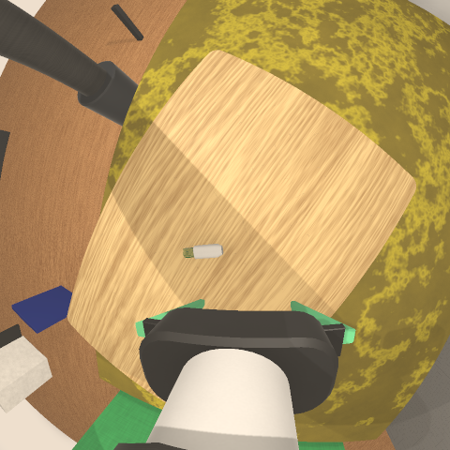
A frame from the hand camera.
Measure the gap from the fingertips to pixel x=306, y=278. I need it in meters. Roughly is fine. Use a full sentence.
The Euclidean distance from the gripper fingertips to pixel x=306, y=278 is 0.14 m.
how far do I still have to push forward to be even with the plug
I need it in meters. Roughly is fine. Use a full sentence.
For the fingertips to be even with the plug, the arm must advance 0.11 m.
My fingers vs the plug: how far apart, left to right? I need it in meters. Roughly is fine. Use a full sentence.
The off-center distance of the plug from the gripper centerline is 0.06 m left.
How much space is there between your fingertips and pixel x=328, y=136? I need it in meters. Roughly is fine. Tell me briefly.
Pixel x=328, y=136 is located 0.22 m from the end effector's fingertips.
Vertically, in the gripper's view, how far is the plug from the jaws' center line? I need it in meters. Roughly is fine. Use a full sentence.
Viewed through the wrist-mounted camera, the plug is displaced vertically from the gripper's boresight by 0.02 m up.
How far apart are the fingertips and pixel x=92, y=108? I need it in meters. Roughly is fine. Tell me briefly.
The distance separating pixel x=92, y=108 from the fingertips is 0.39 m.
